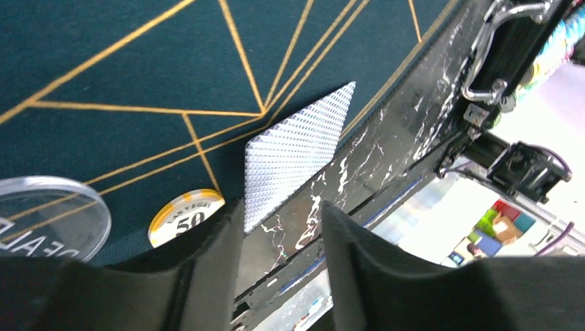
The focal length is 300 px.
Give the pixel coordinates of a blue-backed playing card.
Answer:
(296, 155)

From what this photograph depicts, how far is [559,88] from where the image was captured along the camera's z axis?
0.681 meters

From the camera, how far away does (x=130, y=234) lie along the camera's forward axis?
0.423 feet

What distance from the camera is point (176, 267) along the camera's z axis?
6.5cm

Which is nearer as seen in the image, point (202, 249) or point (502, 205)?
point (202, 249)

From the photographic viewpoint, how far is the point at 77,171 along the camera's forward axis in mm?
95

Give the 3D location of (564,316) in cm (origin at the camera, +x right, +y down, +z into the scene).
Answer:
(2.8, 1.5, 3.1)

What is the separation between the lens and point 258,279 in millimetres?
293

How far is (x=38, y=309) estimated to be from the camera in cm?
3.1

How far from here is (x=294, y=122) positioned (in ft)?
0.505

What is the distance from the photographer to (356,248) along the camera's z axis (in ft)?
0.280

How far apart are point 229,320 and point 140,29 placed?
0.349 feet

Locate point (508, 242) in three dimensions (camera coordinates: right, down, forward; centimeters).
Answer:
(188.2, 66.8, 262.3)

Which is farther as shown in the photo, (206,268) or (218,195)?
(218,195)

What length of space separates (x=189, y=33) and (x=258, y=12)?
2.6 centimetres

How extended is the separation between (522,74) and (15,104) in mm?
400

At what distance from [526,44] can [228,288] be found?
344 millimetres

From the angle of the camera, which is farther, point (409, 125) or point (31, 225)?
point (409, 125)

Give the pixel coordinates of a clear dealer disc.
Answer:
(45, 214)
